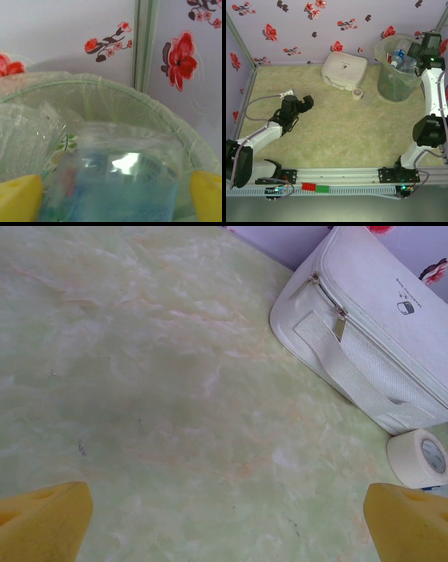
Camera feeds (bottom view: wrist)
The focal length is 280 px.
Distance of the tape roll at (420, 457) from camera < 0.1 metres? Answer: nope
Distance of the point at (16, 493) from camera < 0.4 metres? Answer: yep
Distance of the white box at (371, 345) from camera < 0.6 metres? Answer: yep
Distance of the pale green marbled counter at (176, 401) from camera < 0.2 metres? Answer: nope
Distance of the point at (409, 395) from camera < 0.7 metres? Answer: yep
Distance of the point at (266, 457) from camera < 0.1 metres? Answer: nope
